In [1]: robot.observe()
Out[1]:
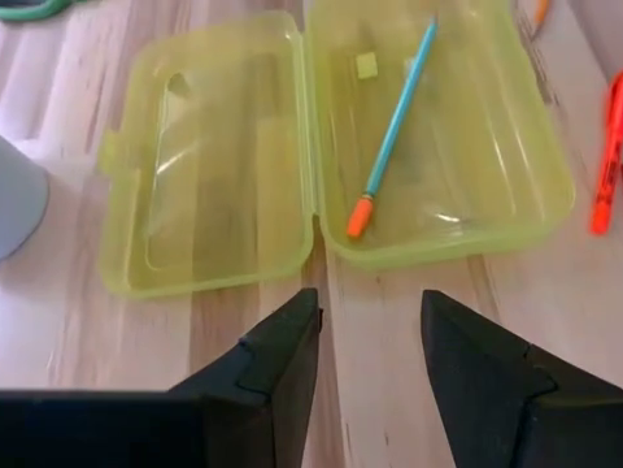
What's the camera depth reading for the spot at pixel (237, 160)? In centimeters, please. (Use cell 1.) 31.3 cm
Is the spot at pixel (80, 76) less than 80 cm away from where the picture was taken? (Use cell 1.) Yes
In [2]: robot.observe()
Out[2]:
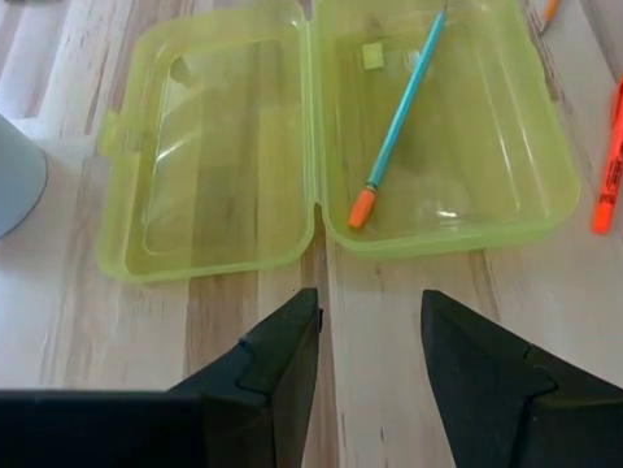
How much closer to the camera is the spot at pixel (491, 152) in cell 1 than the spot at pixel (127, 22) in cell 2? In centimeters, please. 10.1 cm
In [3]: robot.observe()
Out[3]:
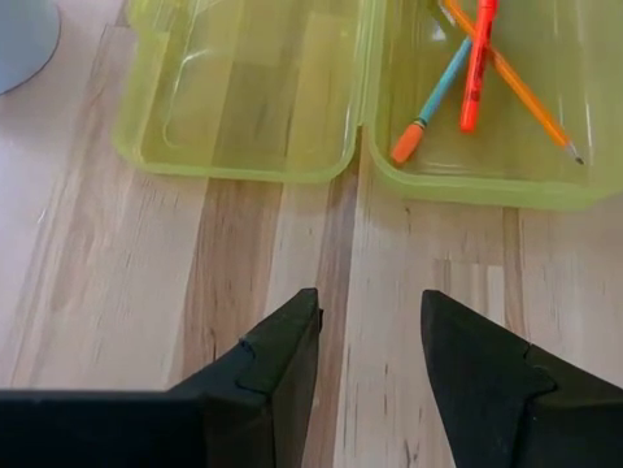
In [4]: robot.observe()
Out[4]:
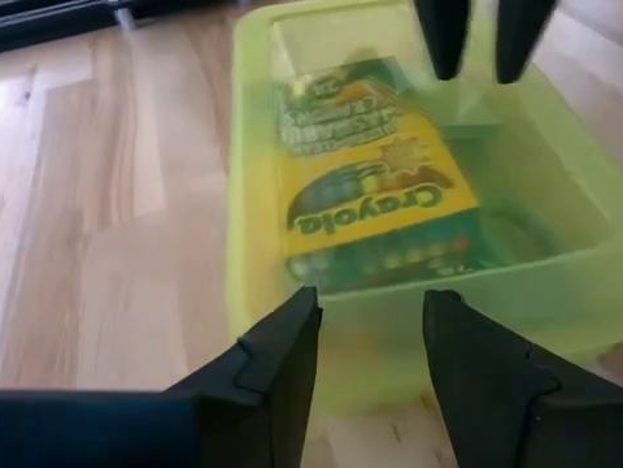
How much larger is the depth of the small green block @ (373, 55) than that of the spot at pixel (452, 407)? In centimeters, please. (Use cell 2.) 24.3 cm
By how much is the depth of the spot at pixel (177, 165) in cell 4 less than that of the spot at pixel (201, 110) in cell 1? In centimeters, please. 10.6 cm
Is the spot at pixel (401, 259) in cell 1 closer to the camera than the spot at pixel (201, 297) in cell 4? No
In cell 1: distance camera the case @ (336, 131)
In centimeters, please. 31.2 cm
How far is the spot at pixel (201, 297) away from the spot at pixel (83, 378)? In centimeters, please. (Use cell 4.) 5.2 cm
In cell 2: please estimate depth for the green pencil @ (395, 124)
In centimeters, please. 29.0 cm
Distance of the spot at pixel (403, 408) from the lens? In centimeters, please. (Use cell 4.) 13.7 cm
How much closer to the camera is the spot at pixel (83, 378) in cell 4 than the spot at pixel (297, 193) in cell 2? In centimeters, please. 12.3 cm
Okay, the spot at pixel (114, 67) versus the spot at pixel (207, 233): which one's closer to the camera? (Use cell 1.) The spot at pixel (207, 233)
